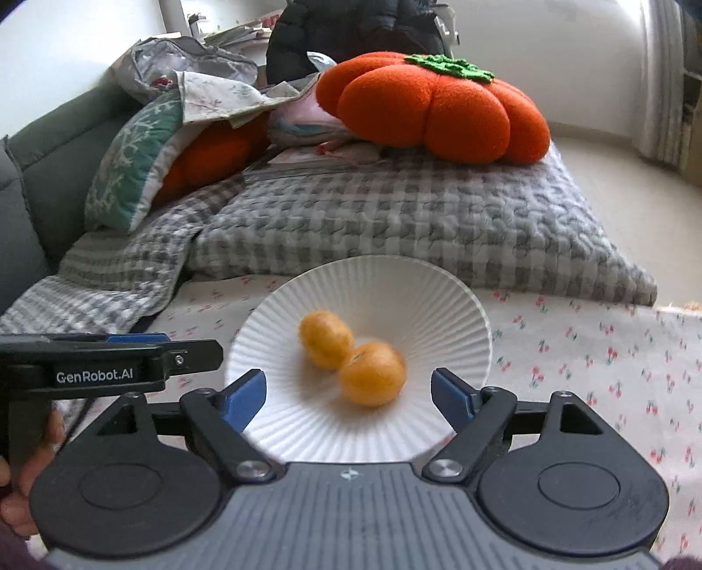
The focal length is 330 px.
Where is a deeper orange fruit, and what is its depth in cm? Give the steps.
Location: (374, 375)
Opposite edges: (353, 401), (394, 349)
Size in the image = √((394 - 353)² + (401 - 349)²) = 66 px
Actual size ≈ 4.8 cm
Depth = focal length · actual size / size in the image = 330 · 4.8 / 66 = 24.0 cm
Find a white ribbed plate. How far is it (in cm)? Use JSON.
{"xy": [400, 301], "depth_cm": 29.6}
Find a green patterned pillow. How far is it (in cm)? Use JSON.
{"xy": [142, 153], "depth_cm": 43.0}
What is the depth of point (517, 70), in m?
1.490
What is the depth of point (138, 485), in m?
0.044
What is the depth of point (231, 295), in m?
0.395
